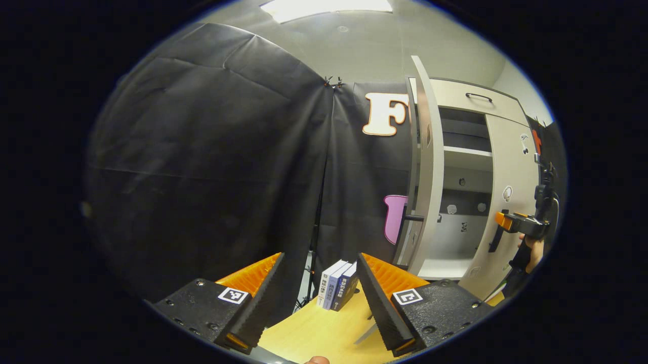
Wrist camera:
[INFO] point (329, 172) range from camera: 79 centimeters
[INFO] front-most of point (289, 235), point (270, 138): point (270, 138)
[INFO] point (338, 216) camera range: 79 centimeters
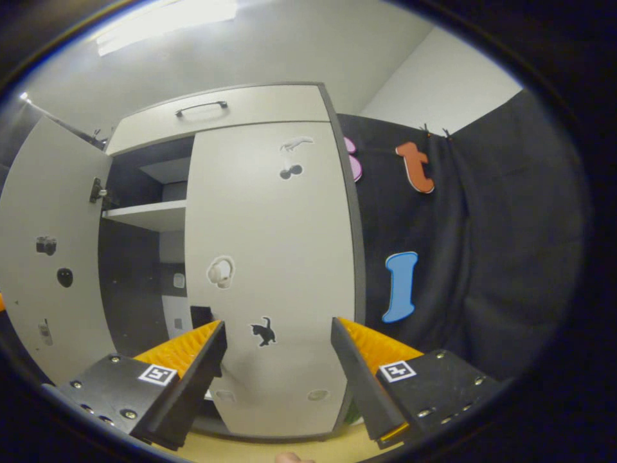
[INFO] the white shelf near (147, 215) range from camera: 32 centimeters
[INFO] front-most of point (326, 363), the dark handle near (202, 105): point (326, 363)
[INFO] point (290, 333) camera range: 27 centimeters
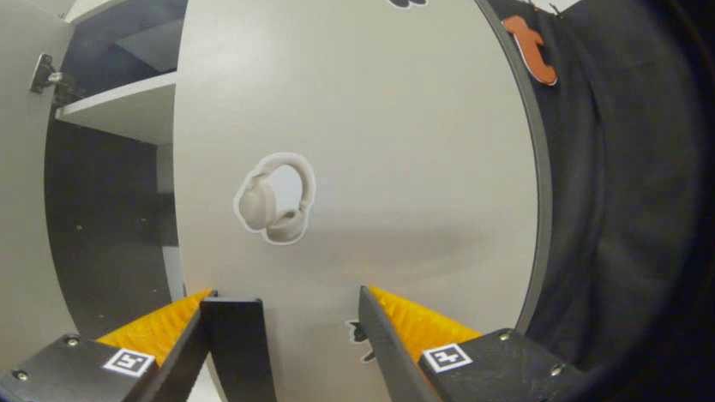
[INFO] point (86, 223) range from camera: 22 centimeters
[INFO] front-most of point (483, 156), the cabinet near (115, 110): point (483, 156)
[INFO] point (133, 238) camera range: 32 centimeters
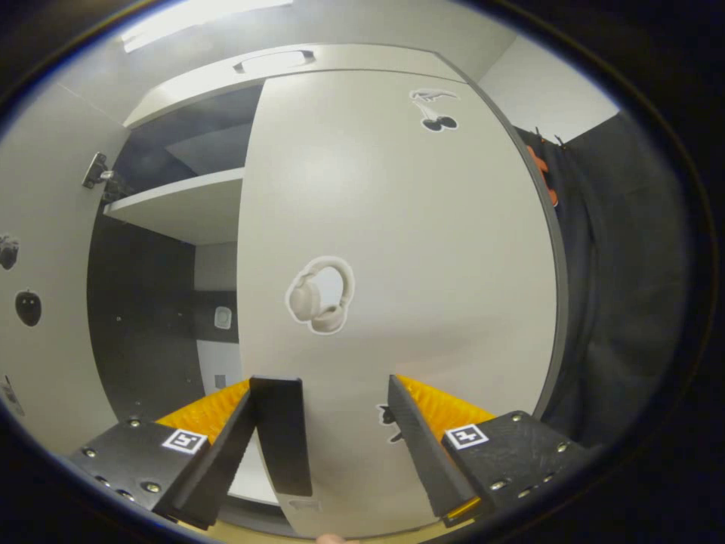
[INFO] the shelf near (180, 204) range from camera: 21 centimeters
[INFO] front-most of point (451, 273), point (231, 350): point (451, 273)
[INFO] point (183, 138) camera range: 25 centimeters
